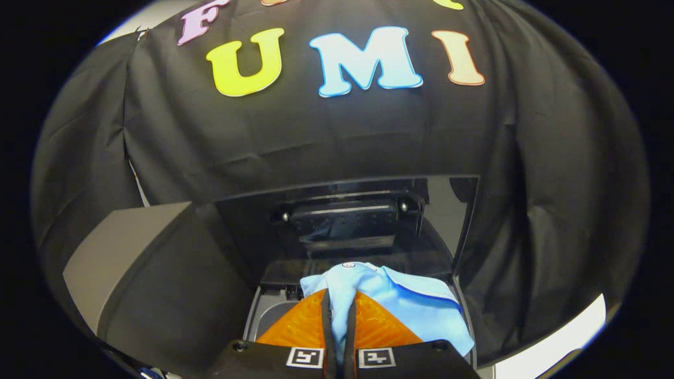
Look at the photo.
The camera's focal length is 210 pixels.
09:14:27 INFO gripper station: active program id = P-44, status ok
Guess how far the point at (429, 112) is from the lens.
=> 629 mm
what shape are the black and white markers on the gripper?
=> roughly square
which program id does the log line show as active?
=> the active program id is P-44.
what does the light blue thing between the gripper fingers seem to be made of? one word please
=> fabric
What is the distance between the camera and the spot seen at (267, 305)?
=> 312 mm
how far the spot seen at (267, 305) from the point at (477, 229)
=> 949 mm
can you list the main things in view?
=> colourful letters, black backdrop, dark open box-like unit, light blue item, orange gripper fingers
